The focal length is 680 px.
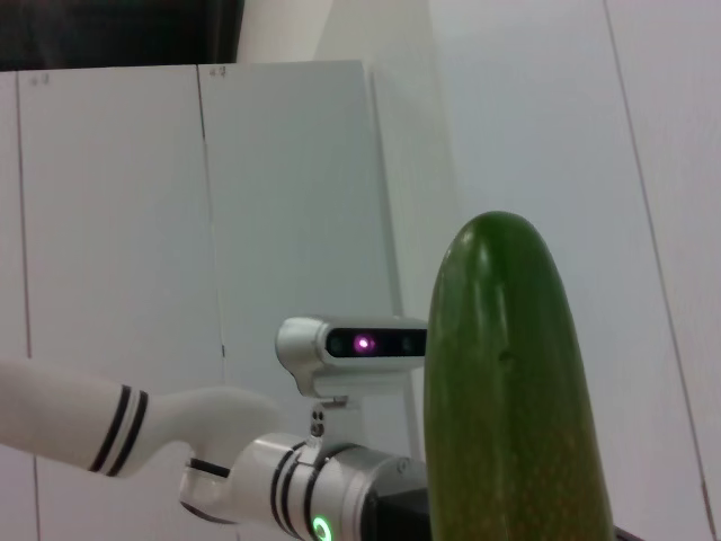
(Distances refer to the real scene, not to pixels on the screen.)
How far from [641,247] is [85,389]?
0.49 m

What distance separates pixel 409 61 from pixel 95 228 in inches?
24.35

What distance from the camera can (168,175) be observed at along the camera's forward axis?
1.25 metres

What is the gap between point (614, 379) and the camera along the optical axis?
2.279 ft

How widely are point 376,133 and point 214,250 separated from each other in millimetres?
377

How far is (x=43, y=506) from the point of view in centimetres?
115.0

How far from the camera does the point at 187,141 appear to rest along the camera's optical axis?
4.149 ft

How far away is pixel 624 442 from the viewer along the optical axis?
0.69 meters

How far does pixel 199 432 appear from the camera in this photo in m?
0.44

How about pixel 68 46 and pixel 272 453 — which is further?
pixel 68 46

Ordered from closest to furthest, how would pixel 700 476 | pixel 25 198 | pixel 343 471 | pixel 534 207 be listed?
pixel 343 471, pixel 700 476, pixel 534 207, pixel 25 198

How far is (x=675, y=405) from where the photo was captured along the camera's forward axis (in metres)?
0.62

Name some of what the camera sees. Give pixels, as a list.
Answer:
- cucumber [507,393]

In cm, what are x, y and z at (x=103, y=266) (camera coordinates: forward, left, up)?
(120.9, 46.7, 1.2)

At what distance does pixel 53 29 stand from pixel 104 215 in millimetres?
2008

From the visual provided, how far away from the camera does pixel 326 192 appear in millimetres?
1296

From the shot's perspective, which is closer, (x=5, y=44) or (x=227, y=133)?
(x=227, y=133)

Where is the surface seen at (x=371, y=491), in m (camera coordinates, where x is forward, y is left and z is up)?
(0.335, -0.001, -0.107)
